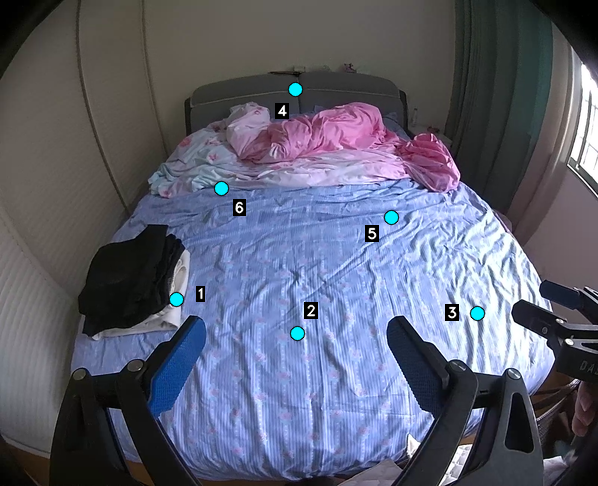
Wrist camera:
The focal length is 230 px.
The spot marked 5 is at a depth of 71.2 centimeters.
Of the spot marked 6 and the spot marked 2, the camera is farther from the spot marked 6.
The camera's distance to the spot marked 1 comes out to 49.3 centimeters.
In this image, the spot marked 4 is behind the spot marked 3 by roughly 100.2 centimeters.
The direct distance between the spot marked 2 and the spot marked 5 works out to 49.1 centimeters.
